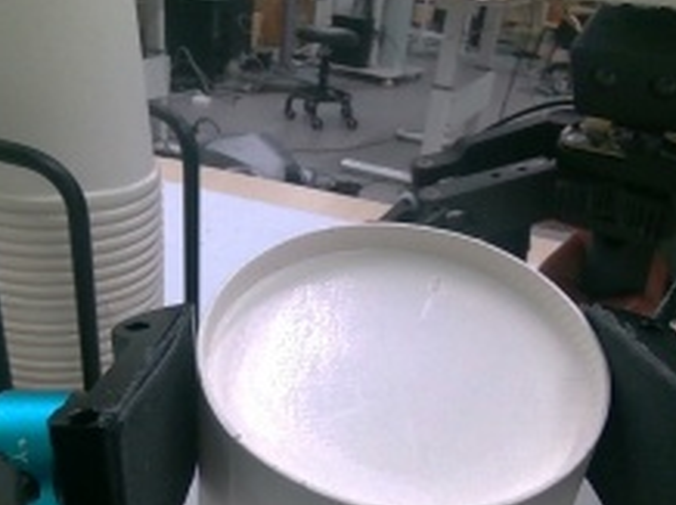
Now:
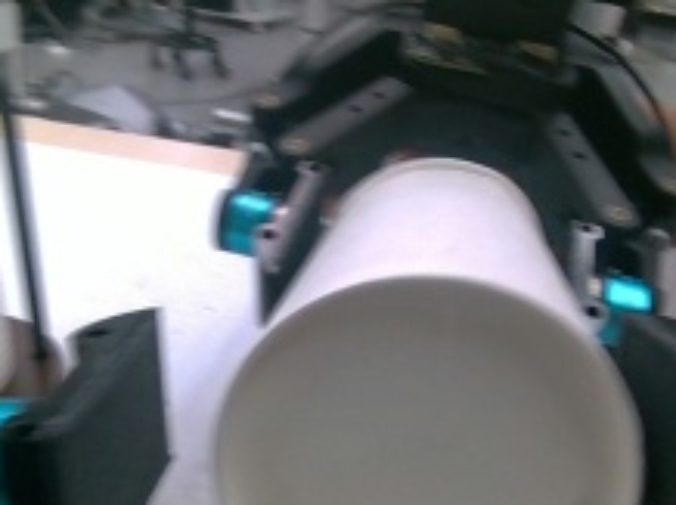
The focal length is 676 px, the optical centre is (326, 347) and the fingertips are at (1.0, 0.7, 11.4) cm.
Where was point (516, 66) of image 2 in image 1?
[657, 152]
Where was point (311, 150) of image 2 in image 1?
[453, 207]
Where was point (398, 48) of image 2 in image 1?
[559, 137]
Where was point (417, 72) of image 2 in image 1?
[564, 154]
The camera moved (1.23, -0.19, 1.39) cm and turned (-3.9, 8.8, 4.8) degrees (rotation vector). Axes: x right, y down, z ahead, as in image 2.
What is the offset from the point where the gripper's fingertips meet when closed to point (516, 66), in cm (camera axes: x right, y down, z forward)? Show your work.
Same point in image 1: (657, 152)
Lens distortion: too large to triangulate
Estimated depth ≈ 18.1 cm
Right of the camera = (x - centre x) * depth / focal length = (516 - 326) * 18.1 / 676 = 5.1 cm
Down from the camera = (y - centre y) * depth / focal length = (66 - 347) * 18.1 / 676 = -7.5 cm
Offset = (right, down, depth) - fingertips = (5.1, -7.5, 18.1) - (1.0, 0.7, 11.4) = (4.1, -8.2, 6.7) cm
If I closed now, would that point be between the fingertips? no
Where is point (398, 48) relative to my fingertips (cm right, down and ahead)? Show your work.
Same point in image 1: (559, 137)
Lens distortion: small
Corrected for the turn = (559, 137) rotated by (3.9, -8.8, -4.8) degrees = (432, 80)
Parallax in x = 432 - 398 = 34 px
Pixels from centre = 432 - 326 = 106 px
Depth = (focal length * move right - pixels from centre * move ahead) / parallax = (676 * 1.23 - 106 * 1.39) / 34 = (831.48 - 147.34) / 34 = 684.14 / 34 = 20.1 cm
Right of the camera = (x - centre x) * depth / focal length = (398 - 326) * 20.1 / 676 = 2.1 cm
Down from the camera = (y - centre y) * depth / focal length = (48 - 347) * 20.1 / 676 = -8.9 cm
Offset = (right, down, depth) - fingertips = (2.1, -8.9, 20.1) - (1.0, 0.7, 11.4) = (1.1, -9.6, 8.7) cm
If I closed now, would that point be between the fingertips? no
